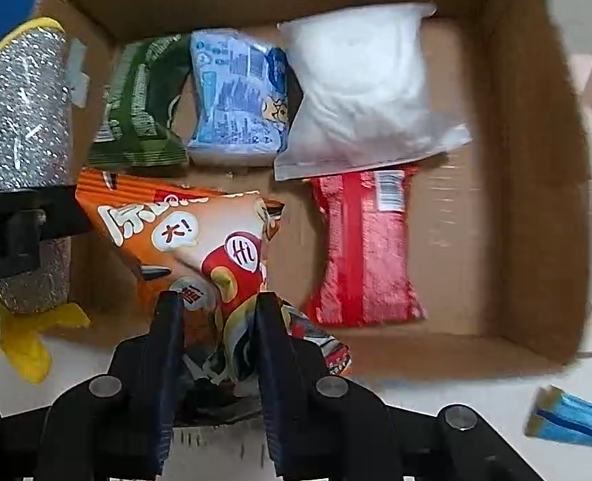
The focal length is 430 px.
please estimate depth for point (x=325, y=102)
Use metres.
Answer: Looks like 0.241 m.
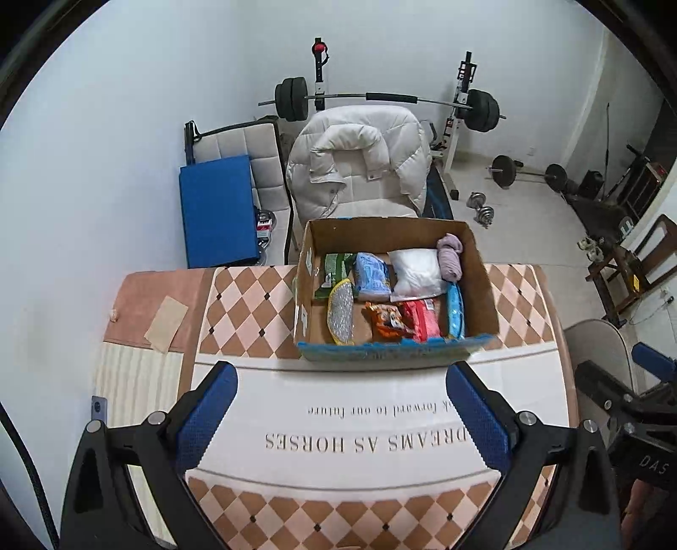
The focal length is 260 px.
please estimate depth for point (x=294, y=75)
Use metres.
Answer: Looks like 1.370 m.
